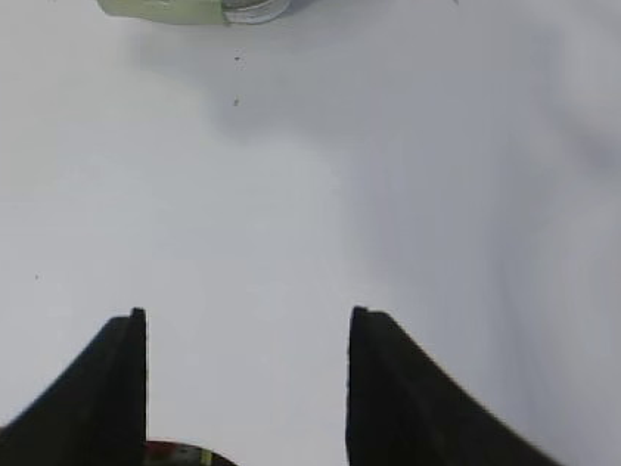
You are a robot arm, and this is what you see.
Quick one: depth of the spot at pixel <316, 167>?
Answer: 28.7 centimetres
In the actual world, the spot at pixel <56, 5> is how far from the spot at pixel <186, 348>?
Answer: 16.1 centimetres
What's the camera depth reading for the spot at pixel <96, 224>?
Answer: 29.2 centimetres
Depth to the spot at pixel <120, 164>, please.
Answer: 29.5 centimetres
